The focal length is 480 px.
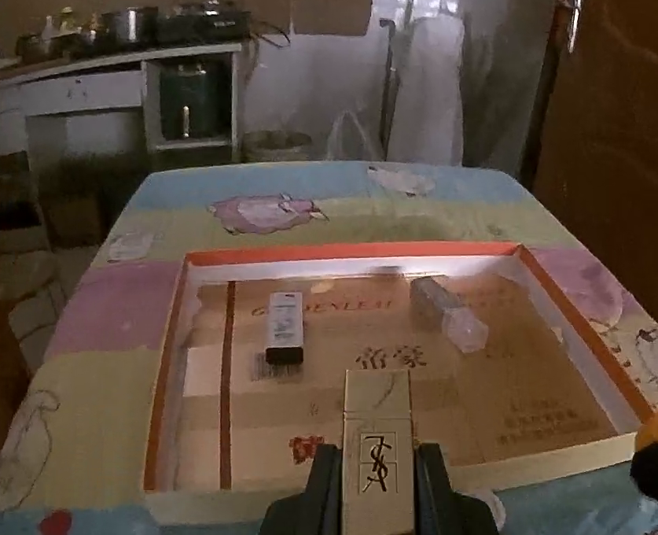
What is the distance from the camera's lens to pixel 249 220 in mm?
520

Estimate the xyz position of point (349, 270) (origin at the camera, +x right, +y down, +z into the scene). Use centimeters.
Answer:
(1.7, 0.2, 41.3)

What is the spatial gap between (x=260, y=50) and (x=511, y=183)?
5.199 feet

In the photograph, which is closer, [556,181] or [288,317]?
[288,317]

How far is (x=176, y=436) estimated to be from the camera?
0.263 meters

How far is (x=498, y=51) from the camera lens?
65.07 inches

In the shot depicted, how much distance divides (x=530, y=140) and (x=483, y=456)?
3.920ft

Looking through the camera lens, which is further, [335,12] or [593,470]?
[335,12]

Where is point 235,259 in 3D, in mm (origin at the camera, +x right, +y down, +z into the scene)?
(-78, -8, 396)

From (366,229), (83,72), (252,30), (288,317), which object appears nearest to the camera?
(288,317)

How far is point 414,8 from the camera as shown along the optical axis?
6.346ft

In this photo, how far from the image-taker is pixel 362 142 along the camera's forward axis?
1417 mm

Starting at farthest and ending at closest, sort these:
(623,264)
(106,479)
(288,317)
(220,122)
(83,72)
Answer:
(220,122) → (83,72) → (623,264) → (288,317) → (106,479)

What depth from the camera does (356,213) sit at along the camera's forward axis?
0.536 meters

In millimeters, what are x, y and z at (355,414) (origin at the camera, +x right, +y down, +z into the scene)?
(6, 37, 118)

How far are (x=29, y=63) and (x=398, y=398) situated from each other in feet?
6.475

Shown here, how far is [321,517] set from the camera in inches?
3.41

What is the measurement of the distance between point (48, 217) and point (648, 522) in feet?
6.714

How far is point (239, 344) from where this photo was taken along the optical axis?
0.334 meters

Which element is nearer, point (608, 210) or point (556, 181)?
point (608, 210)

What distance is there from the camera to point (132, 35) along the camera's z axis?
1508mm

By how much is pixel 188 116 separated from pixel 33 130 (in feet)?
2.077

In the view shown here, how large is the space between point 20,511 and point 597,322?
459 millimetres
